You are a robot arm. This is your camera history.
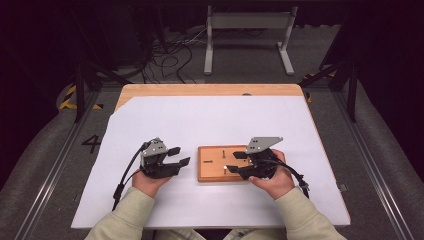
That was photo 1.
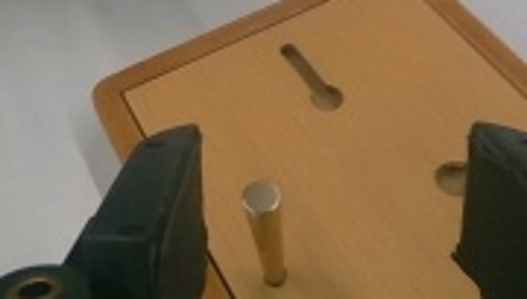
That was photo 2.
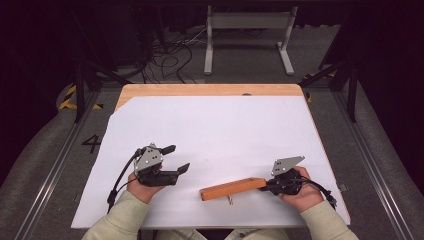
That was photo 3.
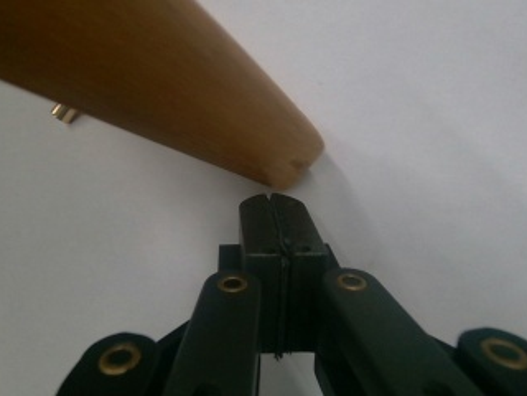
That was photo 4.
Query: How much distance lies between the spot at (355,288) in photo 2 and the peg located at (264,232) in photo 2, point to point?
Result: 0.034 meters
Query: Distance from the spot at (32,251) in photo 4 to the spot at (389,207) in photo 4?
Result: 0.123 meters
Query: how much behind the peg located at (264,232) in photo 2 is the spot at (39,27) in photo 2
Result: 0.102 meters
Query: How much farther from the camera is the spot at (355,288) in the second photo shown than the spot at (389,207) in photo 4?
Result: 0.041 meters
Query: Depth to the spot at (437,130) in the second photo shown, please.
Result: 0.185 meters
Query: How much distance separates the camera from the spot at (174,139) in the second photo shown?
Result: 0.096 meters
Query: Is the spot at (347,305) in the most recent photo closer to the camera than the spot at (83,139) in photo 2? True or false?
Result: True
